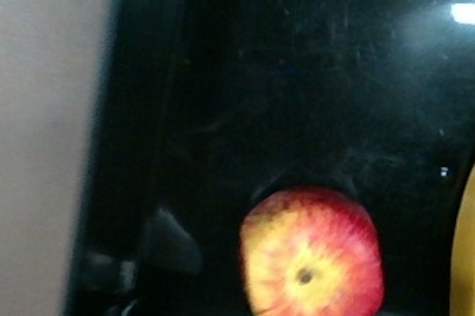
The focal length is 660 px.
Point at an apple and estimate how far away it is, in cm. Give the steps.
Pixel: (311, 254)
Opposite edges: (244, 272), (380, 257)
Apparent size = √((380 - 244)² + (272 - 257)²) = 137 px
Real size ≈ 6.1 cm
Depth = focal length × real size / apparent size = 660 × 6.1 / 137 = 29.4 cm
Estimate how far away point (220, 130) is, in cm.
34.7
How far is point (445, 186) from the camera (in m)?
0.342
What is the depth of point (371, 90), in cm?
33.5
